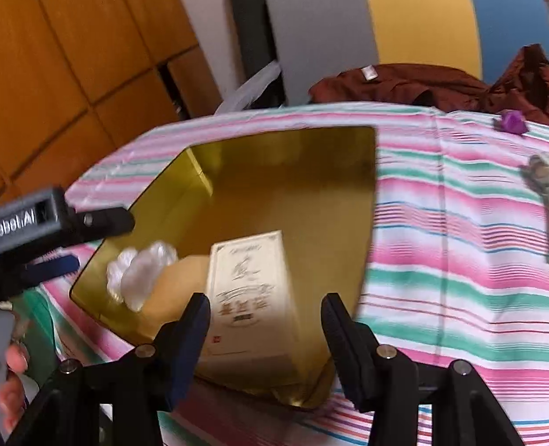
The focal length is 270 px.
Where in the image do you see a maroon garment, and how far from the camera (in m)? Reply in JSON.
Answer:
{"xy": [402, 84], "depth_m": 0.670}

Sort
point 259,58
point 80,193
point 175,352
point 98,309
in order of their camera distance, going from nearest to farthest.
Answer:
point 175,352 → point 98,309 → point 80,193 → point 259,58

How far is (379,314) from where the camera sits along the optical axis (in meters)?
0.18

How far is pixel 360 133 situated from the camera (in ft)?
0.93

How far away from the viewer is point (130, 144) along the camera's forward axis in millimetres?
694

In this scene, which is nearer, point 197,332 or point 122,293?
point 197,332

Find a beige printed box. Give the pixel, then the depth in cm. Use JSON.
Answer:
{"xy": [248, 293], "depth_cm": 16.0}

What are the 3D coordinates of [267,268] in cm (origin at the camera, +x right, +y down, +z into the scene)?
(-0.5, 3.0, 17.3)

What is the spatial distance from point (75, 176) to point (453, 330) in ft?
3.22

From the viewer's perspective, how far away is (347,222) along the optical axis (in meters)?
0.26

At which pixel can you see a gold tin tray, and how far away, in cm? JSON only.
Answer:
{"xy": [292, 165], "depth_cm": 35.2}

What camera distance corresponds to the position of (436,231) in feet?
0.70

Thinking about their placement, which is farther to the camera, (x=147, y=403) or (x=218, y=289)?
(x=218, y=289)

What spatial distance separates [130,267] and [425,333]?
262mm

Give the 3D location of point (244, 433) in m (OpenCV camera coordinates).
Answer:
(-0.019, 0.144, 0.143)

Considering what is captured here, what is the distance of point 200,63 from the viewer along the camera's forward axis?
119.8 centimetres

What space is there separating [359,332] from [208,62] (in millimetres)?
1545

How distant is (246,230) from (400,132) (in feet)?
0.84

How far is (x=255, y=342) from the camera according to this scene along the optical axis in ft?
0.44

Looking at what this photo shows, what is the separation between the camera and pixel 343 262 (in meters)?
0.23
